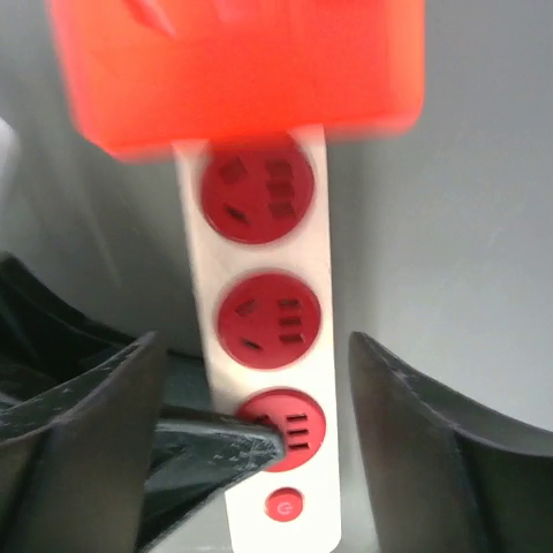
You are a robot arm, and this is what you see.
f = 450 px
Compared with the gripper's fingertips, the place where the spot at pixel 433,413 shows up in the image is lower.
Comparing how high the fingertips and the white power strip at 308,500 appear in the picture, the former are higher.
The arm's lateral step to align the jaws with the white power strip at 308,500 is 0.020 meters to the right.
